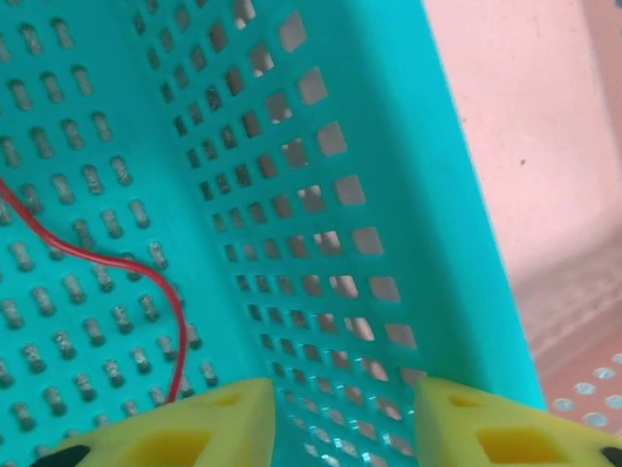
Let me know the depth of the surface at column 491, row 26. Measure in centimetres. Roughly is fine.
21 cm
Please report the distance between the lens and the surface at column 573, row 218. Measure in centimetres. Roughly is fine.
23 cm
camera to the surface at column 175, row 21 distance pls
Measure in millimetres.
119 mm
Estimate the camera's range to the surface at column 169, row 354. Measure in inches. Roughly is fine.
6 in
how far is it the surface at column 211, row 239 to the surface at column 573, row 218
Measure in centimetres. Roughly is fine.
18 cm
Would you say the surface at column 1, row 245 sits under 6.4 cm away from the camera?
no
